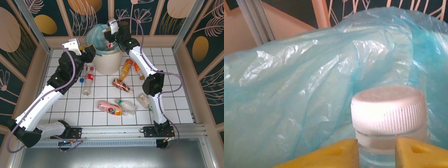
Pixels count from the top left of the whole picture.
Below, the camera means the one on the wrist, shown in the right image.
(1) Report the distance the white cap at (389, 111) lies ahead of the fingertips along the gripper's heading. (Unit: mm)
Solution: 10 mm
